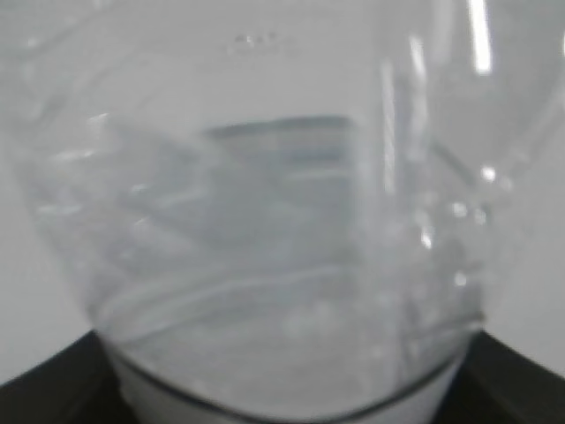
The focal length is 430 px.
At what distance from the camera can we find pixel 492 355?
7.8 cm

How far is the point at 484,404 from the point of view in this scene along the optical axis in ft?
0.209

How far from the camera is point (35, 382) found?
0.069 meters

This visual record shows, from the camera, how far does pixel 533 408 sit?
61mm

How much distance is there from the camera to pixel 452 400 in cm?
7.4

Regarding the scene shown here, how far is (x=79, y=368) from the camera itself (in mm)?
73

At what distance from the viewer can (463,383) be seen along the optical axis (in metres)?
0.071

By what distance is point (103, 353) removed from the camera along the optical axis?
0.078 metres

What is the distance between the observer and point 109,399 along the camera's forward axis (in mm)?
69
